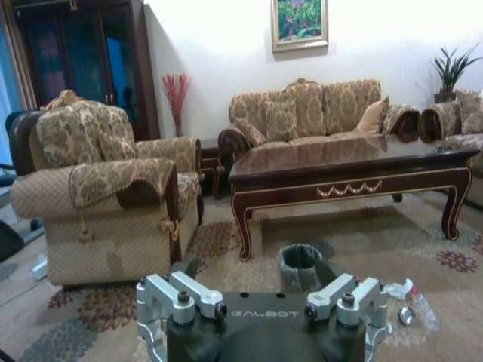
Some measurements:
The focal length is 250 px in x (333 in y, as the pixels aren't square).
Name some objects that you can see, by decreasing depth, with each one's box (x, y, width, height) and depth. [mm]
1. red dried branch: [162, 74, 27, 62]; 3519 mm
2. framed painting: [272, 0, 56, 52]; 3422 mm
3. beige floral sofa: [218, 79, 202, 83]; 3292 mm
4. dark wooden cabinet: [14, 0, 145, 140]; 3224 mm
5. green potted plant: [433, 44, 48, 59]; 3219 mm
6. throw pillow: [266, 100, 32, 42]; 3188 mm
7. throw pillow: [355, 97, 34, 36]; 2946 mm
8. throw pillow: [235, 118, 31, 29]; 2910 mm
9. beige floral sofa: [419, 90, 64, 117]; 2334 mm
10. throw pillow: [99, 132, 36, 29]; 1885 mm
11. throw pillow: [40, 90, 43, 21]; 1816 mm
12. brown wooden coffee table: [229, 135, 250, 126]; 1659 mm
13. beige floral sofa: [11, 99, 192, 186]; 1461 mm
14. black trash can: [279, 244, 43, 49]; 1365 mm
15. clear plastic bottle: [411, 287, 29, 45]; 1264 mm

